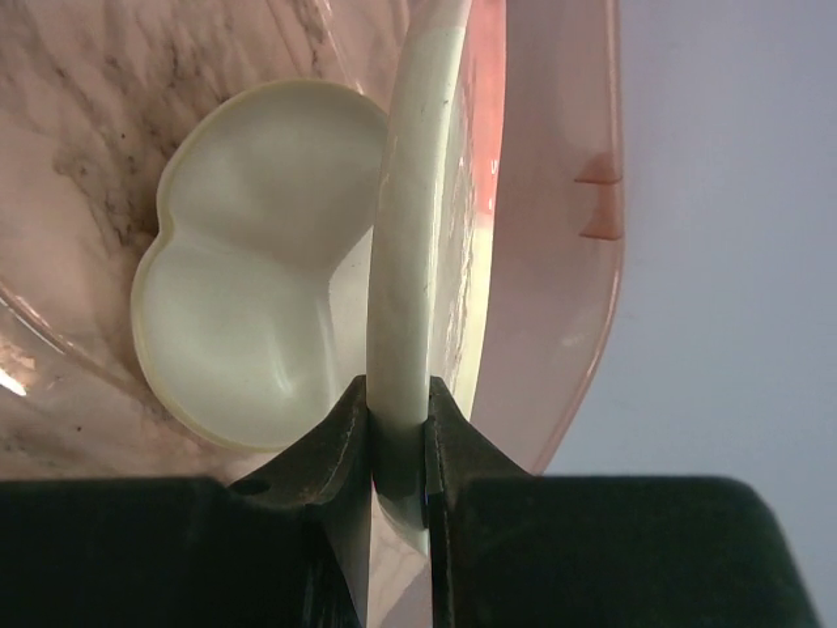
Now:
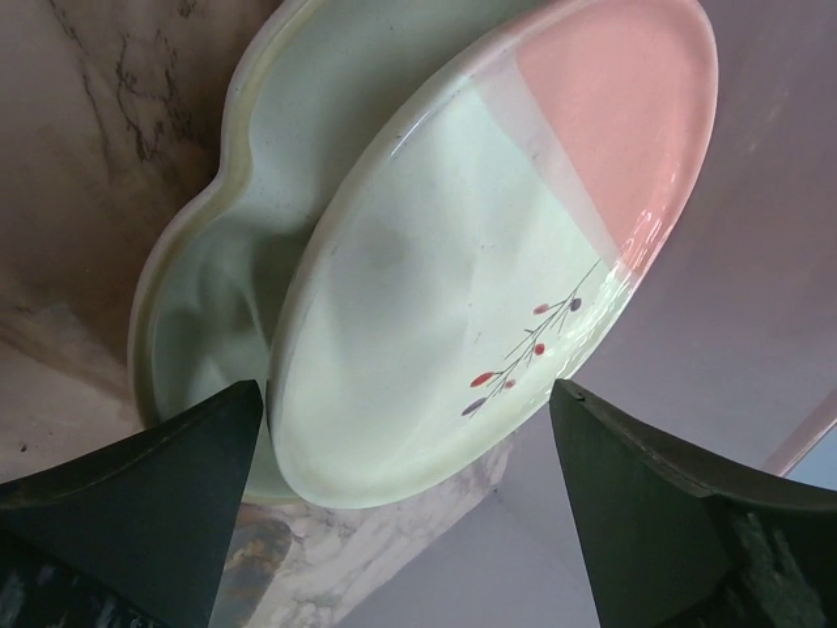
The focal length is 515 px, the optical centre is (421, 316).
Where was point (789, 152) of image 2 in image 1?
[502, 165]
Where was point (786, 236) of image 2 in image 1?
[527, 212]
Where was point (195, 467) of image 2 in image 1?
on the gripper
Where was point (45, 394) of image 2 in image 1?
[87, 390]
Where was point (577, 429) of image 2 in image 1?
on the gripper
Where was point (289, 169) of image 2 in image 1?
[192, 223]
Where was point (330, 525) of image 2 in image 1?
hidden
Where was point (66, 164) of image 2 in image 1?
[87, 252]
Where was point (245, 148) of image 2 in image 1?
[168, 216]
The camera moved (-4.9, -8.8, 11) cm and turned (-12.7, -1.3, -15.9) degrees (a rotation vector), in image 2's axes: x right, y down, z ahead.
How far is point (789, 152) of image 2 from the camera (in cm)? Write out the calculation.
In image 1: (502, 165)
Lens distortion: small
Without the rotation = (502, 165) rotated by (12.7, 1.3, 15.9) degrees = (581, 64)
Shift in x = 581 - 789 = -208 px
Pixels from centre = 581 - 421 = 160 px
Depth = (focal length * move right - pixels from centre * move ahead) / shift = (515 * (-4.9) - 160 * 11) / (-208) = (-2523.5 - 1760) / (-208) = -4283.5 / (-208) = 20.6 cm
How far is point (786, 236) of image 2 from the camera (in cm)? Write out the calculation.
In image 1: (527, 212)
Lens distortion: small
Without the rotation = (527, 212) rotated by (12.7, 1.3, 15.9) degrees = (589, 125)
Shift in x = 589 - 786 = -197 px
Pixels from centre = 589 - 421 = 168 px
Depth = (focal length * move right - pixels from centre * move ahead) / shift = (515 * (-4.9) - 168 * 11) / (-197) = (-2523.5 - 1848) / (-197) = -4371.5 / (-197) = 22.2 cm
